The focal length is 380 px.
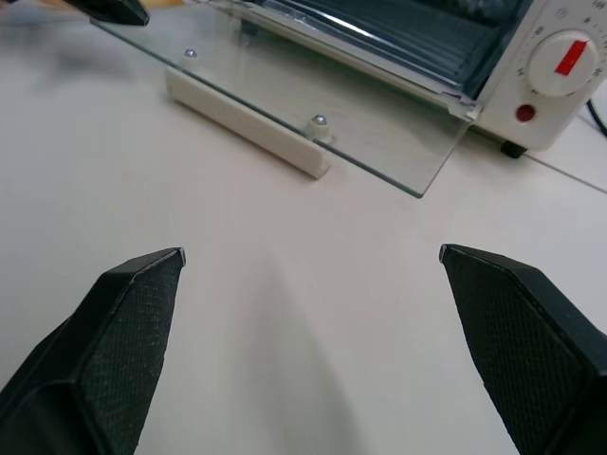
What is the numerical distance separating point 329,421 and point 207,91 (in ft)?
0.682

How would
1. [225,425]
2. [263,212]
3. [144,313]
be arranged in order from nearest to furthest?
[144,313]
[225,425]
[263,212]

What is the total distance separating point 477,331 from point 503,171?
237mm

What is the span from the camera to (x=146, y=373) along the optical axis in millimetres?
76

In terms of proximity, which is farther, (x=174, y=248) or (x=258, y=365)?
(x=258, y=365)

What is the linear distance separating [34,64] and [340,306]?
0.921 ft

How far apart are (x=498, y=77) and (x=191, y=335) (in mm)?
273

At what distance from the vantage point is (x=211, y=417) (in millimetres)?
126

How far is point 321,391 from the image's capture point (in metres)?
0.140

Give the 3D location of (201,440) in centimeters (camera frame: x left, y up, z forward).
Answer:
(3.1, -6.9, 12.0)

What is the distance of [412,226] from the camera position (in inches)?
8.48

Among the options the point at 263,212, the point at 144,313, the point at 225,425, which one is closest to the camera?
the point at 144,313

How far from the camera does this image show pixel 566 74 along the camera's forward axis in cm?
24.7

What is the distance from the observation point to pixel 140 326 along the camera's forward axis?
0.074 meters

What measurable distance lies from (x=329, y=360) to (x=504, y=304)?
8.8 cm

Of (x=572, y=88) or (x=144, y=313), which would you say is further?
(x=572, y=88)

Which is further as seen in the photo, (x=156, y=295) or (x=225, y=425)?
(x=225, y=425)

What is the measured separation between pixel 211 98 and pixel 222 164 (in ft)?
0.180

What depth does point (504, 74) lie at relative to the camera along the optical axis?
10.62 inches

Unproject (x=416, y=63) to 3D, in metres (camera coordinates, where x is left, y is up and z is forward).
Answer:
(-0.097, 0.133, 0.306)

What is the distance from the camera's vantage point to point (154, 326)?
0.265 ft

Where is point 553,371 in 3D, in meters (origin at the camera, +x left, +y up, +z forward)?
(-0.043, -0.024, 0.062)

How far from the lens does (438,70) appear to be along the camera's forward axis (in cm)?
30.5
